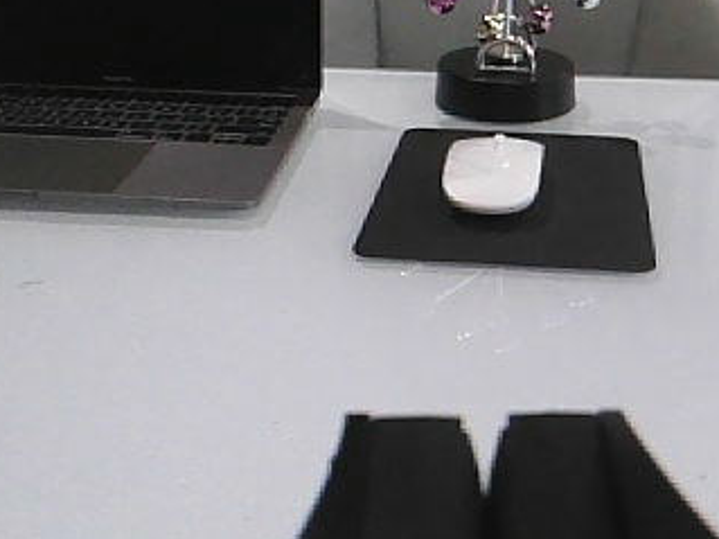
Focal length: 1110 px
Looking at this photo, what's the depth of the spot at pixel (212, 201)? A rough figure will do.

approximately 64 cm

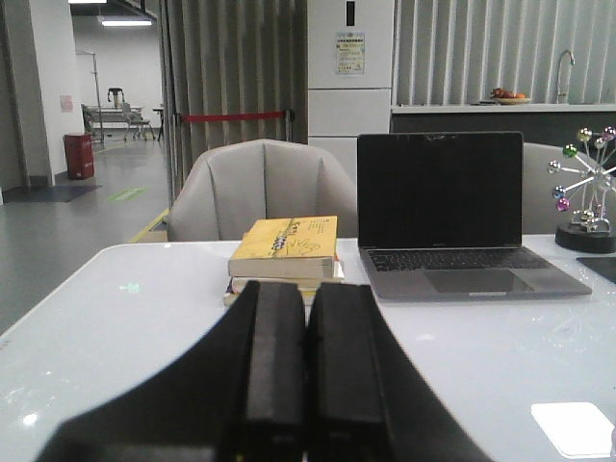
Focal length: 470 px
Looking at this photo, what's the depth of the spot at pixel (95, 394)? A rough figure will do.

approximately 46 cm

